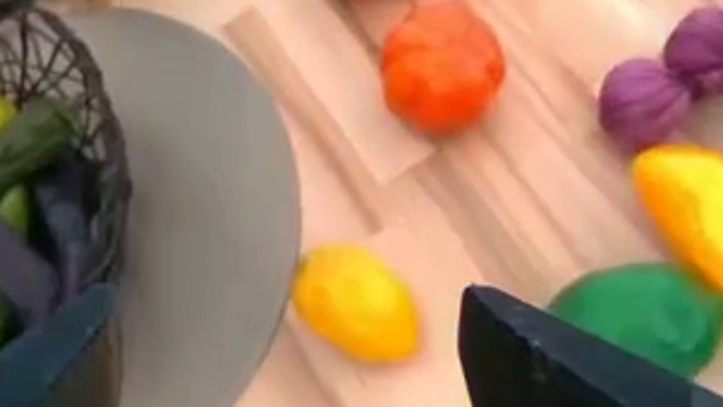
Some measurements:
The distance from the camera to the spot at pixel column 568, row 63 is 51 centimeters.
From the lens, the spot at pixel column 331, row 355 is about 47 centimeters away.
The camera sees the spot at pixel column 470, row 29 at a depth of 47 centimeters.
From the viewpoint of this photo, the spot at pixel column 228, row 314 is 49 centimeters away.
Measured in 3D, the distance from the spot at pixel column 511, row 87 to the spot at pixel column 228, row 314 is 23 centimeters.
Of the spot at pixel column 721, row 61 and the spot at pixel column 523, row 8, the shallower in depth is the spot at pixel column 721, row 61.
